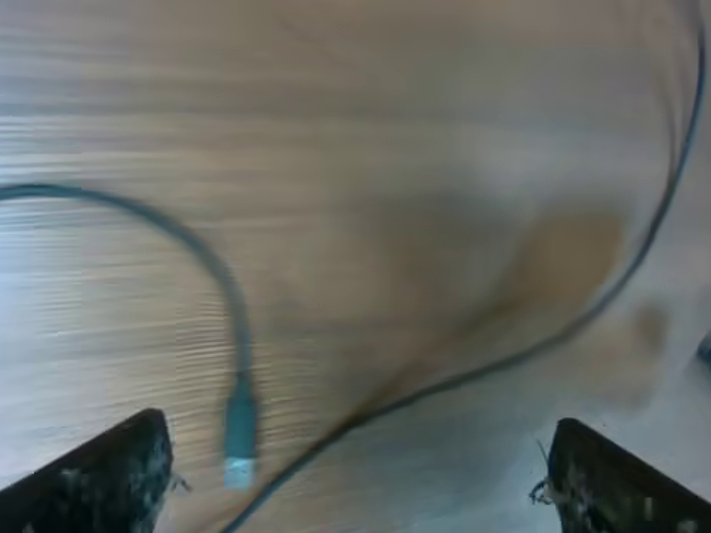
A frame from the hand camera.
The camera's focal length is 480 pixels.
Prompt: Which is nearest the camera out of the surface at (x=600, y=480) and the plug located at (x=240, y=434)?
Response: surface at (x=600, y=480)

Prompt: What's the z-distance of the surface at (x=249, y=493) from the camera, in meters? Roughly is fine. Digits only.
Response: 0.22

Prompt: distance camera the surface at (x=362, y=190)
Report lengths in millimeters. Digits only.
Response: 224

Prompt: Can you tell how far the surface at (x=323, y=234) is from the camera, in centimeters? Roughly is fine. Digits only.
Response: 22

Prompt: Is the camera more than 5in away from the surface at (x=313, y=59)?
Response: Yes

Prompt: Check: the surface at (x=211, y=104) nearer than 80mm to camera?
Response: No

